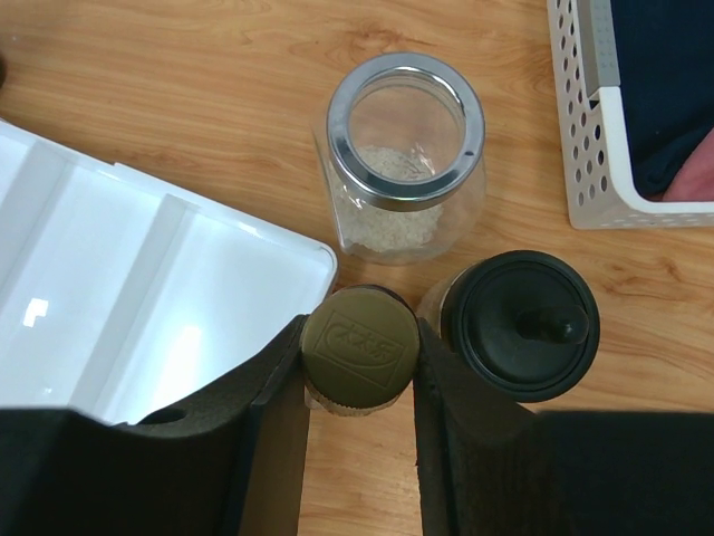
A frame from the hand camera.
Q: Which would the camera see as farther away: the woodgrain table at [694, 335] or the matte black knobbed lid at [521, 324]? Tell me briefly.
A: It would be the woodgrain table.
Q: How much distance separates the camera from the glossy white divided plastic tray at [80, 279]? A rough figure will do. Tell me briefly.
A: 30cm from the camera.
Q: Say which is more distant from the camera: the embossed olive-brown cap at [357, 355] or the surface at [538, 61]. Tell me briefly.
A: I'd go with the surface at [538, 61].
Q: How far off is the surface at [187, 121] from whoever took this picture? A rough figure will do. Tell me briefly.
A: That's 31cm.
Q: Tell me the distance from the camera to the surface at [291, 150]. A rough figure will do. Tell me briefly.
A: About 31cm from the camera.
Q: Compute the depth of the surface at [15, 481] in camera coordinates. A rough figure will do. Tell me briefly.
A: That's 4cm.
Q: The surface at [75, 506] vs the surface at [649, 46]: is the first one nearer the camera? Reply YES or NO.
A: YES
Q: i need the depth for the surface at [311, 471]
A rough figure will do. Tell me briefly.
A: Depth: 29cm.
